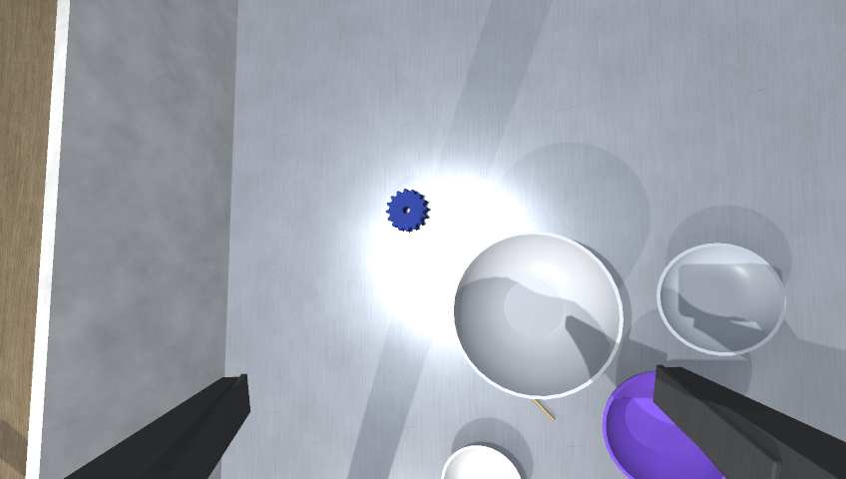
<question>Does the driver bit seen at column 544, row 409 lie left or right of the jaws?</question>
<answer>right</answer>
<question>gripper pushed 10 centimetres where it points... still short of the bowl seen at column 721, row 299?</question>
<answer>yes</answer>
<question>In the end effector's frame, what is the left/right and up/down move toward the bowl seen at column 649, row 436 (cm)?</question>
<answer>right by 21.4 centimetres and down by 20.1 centimetres</answer>
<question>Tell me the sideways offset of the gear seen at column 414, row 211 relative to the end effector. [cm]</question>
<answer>left by 0.6 centimetres</answer>
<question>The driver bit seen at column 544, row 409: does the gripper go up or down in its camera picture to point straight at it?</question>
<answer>down</answer>
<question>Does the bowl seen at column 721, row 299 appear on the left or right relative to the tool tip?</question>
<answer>right</answer>
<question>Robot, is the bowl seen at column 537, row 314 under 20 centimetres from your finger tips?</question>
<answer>no</answer>
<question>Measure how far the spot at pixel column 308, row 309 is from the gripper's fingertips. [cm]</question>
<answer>42.7 centimetres</answer>
